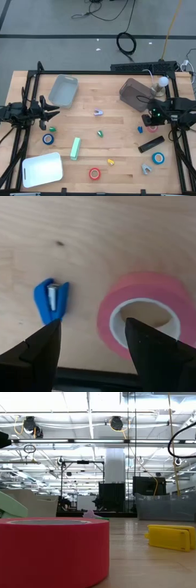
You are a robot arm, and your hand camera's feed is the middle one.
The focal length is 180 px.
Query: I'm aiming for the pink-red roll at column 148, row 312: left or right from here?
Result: right
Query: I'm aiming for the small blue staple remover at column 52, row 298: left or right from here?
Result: left
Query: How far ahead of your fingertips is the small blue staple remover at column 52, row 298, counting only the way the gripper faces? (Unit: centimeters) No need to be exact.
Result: 4 cm
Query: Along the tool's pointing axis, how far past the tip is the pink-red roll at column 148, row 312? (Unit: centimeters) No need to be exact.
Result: 2 cm
